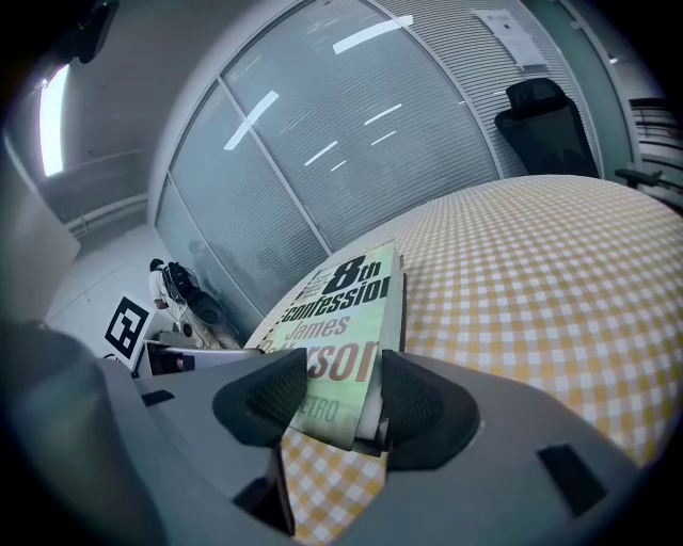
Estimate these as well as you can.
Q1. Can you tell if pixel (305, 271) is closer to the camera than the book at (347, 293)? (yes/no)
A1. No

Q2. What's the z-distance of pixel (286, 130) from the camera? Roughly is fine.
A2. ~72 cm

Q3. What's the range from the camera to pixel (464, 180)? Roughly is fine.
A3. ~64 cm

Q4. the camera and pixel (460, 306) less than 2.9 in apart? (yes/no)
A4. No

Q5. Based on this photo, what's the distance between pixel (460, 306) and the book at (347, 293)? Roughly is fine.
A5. ~13 cm

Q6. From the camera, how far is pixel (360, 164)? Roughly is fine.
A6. ~74 cm

